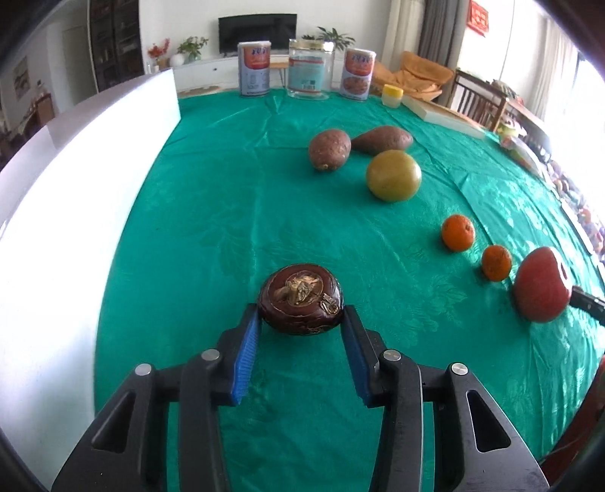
Question: Which lies at a shorter distance from the camera: the point at column 409, row 99 or the point at column 250, row 233?
Answer: the point at column 250, row 233

Question: Which lies at a shorter distance from the camera: the point at column 376, row 76 or the point at column 439, row 104?
Answer: the point at column 376, row 76

Question: Which lies at a shorter distance from the camera: the point at column 485, row 159 or the point at column 325, row 214?
Answer: the point at column 325, row 214

Question: How far does the camera sit from the point at column 416, row 301? Round it.
Answer: 14 centimetres

Question: How long would a straight line from the point at column 409, row 99 to the point at column 325, row 214 be? Round it.
Answer: 48 centimetres

Question: In the actual world, the point at column 439, row 104 is how far from the point at column 416, row 301? Round it.
Answer: 271 centimetres

